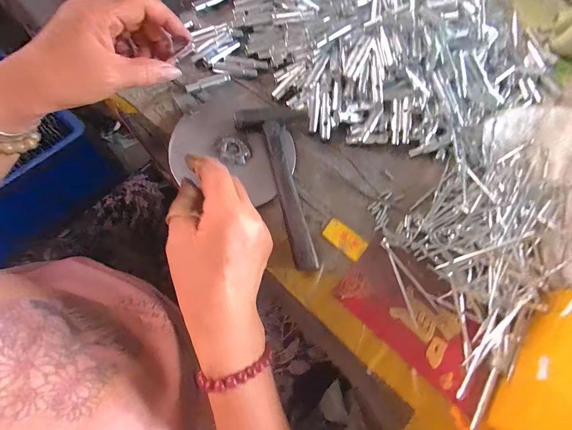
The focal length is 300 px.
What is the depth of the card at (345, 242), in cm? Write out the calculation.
Opposite edges: (326, 225), (362, 253)
True size across the line of sight ≈ 4.8 cm
Size in pixels = √((362 - 326)² + (253 - 225)²) = 46 px
Depth = focal length × true size / size in pixels = 300 × 4.8 / 46 = 31.3 cm
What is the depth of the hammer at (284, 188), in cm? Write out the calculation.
Opposite edges: (279, 107), (298, 270)
True size across the line of sight ≈ 17.1 cm
Size in pixels = √((298 - 279)² + (270 - 107)²) = 164 px
Depth = focal length × true size / size in pixels = 300 × 17.1 / 164 = 31.3 cm
